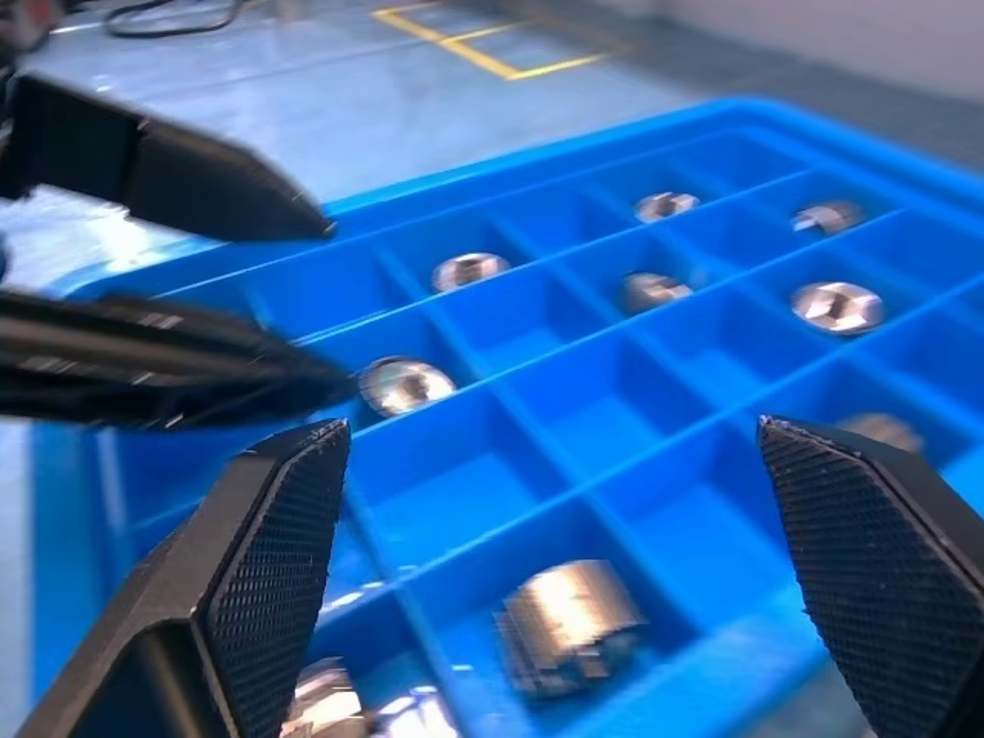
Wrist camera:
> Measured side to side, is the grooved roller at (571, 618) larger than 70 mm? (yes/no)
no
